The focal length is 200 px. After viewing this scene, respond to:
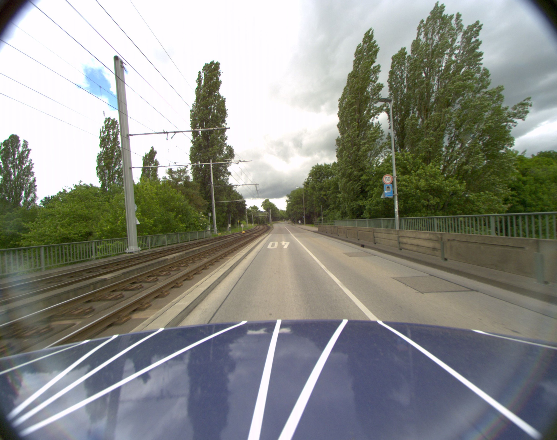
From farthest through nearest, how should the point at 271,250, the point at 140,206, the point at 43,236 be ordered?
the point at 43,236, the point at 140,206, the point at 271,250

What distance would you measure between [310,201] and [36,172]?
6718cm

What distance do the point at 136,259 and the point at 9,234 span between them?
1393 inches

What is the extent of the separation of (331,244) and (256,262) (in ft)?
23.1

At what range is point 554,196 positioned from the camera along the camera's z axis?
2886 centimetres

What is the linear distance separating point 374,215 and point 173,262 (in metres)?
22.3

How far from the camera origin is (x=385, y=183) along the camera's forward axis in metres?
11.8

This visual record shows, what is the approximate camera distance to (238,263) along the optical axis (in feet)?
25.2

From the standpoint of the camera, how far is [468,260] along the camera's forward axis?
488 centimetres

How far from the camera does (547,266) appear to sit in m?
3.38

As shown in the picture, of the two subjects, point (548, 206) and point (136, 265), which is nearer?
point (136, 265)

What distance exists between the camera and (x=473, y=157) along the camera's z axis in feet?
65.9

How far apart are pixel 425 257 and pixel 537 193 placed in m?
43.8

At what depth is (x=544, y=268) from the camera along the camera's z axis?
3.46m

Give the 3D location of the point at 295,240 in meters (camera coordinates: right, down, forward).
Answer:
(1.41, 1.64, 17.62)

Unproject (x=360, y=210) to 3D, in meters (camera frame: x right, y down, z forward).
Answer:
(11.20, -1.60, 26.92)

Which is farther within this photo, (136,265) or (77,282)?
(136,265)

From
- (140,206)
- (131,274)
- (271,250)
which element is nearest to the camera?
(131,274)

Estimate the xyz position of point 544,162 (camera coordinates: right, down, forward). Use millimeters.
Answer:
(45249, -10110, 33381)

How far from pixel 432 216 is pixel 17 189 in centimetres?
7419

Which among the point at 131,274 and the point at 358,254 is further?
the point at 358,254

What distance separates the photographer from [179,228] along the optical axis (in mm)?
19657

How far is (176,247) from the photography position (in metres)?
15.6
